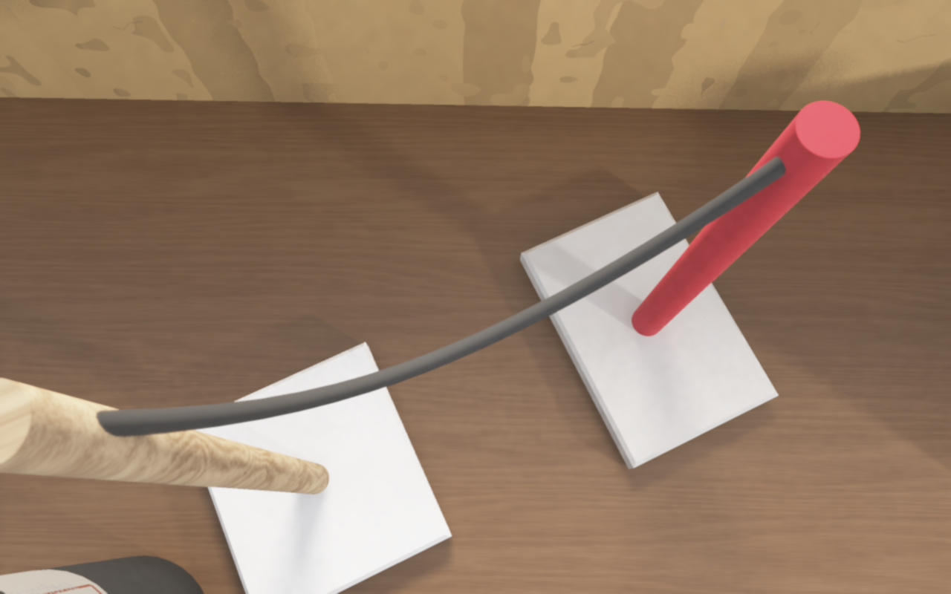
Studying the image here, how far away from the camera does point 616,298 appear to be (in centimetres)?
37.2

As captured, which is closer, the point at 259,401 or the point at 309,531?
the point at 259,401

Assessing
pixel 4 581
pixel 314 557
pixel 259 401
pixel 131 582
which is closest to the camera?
pixel 259 401

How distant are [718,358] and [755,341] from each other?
3.3 cm

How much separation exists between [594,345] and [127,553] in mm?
253

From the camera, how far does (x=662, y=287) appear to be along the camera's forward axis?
0.308m

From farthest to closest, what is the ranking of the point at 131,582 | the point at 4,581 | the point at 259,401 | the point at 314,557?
the point at 314,557
the point at 131,582
the point at 4,581
the point at 259,401

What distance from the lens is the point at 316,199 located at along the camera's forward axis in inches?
15.89

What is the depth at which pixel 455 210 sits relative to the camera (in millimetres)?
402

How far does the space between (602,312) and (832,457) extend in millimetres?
138

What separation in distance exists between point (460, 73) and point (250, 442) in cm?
22.3

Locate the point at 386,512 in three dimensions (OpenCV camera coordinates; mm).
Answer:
(-43, 103, 342)

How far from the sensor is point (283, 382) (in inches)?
14.13

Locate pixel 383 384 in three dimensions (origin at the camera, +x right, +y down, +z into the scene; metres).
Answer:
(-0.027, 0.026, 0.210)

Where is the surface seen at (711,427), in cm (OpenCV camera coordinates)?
(11.7, 6.5, 35.5)

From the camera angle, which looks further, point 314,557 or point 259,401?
point 314,557

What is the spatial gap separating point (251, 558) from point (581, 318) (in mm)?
198

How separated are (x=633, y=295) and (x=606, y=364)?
0.040m

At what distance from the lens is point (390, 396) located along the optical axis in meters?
0.372

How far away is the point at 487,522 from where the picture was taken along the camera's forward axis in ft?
1.164

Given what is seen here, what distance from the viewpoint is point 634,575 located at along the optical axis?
1.142ft

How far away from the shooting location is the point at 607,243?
38.0 centimetres

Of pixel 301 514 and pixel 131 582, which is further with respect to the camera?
pixel 301 514
